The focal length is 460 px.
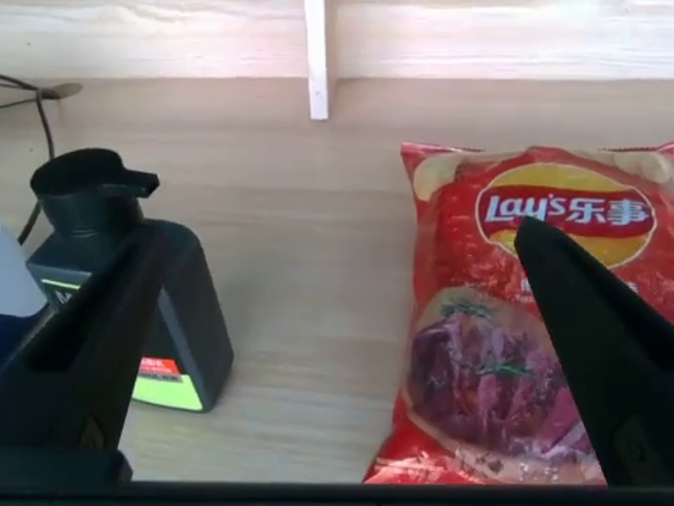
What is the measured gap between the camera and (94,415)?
76 mm

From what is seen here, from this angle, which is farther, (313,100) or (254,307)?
(313,100)

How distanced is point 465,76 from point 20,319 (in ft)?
1.480

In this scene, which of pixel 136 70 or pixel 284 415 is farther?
pixel 136 70

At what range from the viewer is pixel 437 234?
24.5 cm

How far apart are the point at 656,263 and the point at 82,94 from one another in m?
0.574

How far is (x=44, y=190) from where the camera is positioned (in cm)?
15.9

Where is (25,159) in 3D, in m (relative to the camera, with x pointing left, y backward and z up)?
(0.303, -0.426, 0.091)

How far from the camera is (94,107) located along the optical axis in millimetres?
495

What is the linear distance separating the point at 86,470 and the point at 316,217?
0.300 metres

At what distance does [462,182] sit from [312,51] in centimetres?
23.0

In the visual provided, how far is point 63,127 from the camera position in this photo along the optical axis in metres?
0.467

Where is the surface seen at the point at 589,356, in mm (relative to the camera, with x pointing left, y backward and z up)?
(-50, -93, -21)

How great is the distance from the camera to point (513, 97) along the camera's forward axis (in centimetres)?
45.3

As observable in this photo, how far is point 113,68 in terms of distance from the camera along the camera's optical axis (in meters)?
0.537

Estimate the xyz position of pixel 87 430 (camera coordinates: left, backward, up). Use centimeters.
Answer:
(4.1, -7.3, -3.0)

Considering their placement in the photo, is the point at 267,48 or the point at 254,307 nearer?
the point at 254,307

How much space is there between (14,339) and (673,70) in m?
0.590

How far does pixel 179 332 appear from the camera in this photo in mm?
189

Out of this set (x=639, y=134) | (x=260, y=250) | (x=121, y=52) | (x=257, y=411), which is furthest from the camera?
(x=121, y=52)

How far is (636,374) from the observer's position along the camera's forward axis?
3.11 inches

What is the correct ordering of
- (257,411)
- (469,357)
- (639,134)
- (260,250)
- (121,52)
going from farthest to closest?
(121,52) > (639,134) > (260,250) > (257,411) > (469,357)

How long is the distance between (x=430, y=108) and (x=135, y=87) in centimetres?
34.3
